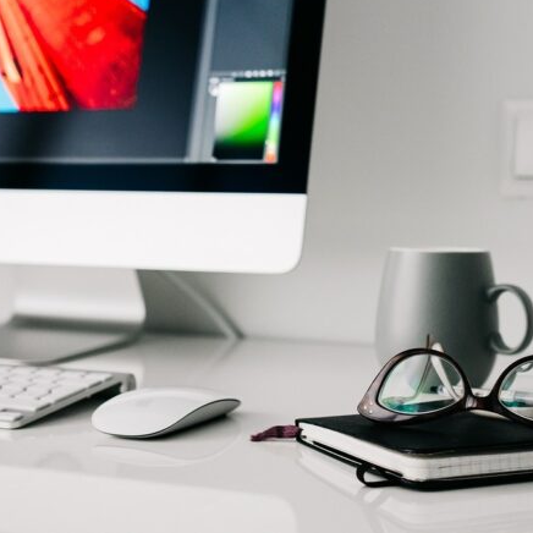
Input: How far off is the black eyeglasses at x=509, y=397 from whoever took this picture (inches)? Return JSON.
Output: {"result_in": 27.9}
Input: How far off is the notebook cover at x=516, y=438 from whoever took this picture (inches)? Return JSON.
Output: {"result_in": 26.9}
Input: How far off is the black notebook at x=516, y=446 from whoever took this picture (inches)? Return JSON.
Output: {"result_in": 26.6}
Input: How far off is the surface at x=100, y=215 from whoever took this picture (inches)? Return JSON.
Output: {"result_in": 38.9}
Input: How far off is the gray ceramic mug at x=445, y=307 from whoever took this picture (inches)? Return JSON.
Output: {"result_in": 35.5}
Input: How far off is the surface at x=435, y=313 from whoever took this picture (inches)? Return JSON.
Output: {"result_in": 35.5}
